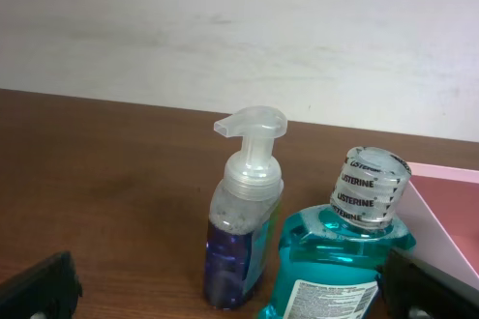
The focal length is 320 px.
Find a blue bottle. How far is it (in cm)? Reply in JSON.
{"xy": [249, 188], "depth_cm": 21.4}
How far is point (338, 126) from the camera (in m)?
0.630
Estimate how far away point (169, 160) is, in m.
0.453
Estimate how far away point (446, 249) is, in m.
0.231
